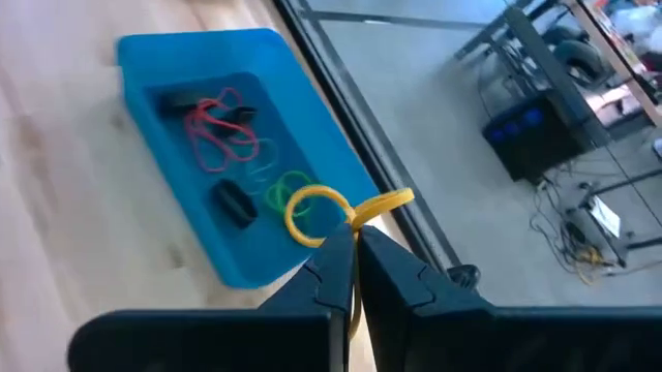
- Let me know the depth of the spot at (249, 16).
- 1.6 feet.
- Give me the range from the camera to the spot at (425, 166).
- 6.7 feet.
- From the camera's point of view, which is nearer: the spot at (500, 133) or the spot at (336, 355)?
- The spot at (336, 355).
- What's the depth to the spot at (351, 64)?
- 6.9 feet.
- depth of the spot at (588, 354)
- 0.1 feet.
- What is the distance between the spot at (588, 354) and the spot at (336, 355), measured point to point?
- 0.1 feet.
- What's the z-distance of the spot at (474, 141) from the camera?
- 8.2 feet.
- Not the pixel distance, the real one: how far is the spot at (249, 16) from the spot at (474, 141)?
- 7.6 feet.
